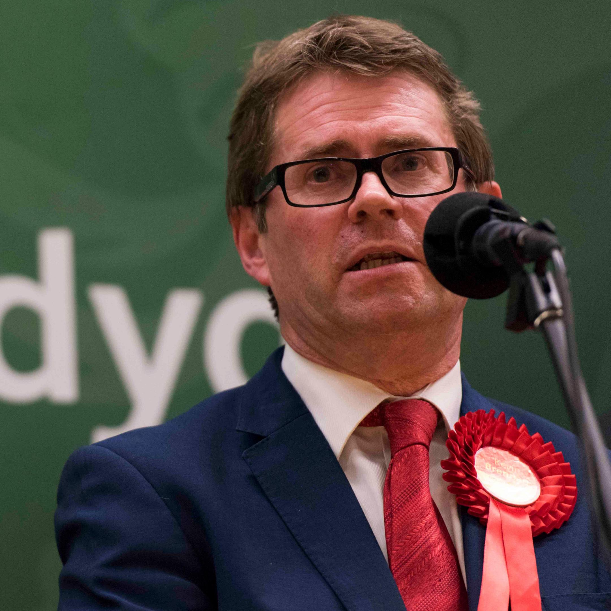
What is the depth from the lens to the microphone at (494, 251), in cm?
300.3
